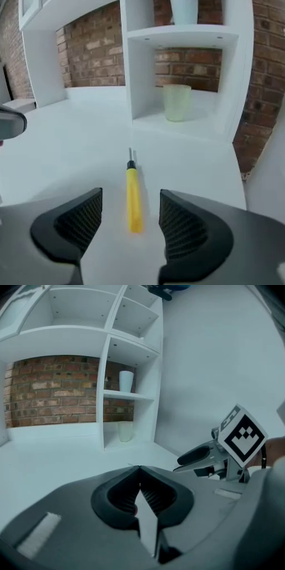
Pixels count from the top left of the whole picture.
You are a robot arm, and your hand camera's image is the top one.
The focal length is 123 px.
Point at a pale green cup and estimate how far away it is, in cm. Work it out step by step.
Location: (177, 102)
Edge pixels: (176, 84), (176, 122)
Apparent size = 122 - 84 = 38 px
Physical size ~ 10.7 cm
Distance = focal length * physical size / apparent size = 123 * 10.7 / 38 = 34.6 cm
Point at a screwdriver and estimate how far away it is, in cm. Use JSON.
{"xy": [134, 202], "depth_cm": 15.0}
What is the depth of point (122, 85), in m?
0.701
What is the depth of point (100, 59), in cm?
68.4
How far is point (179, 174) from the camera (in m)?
0.206
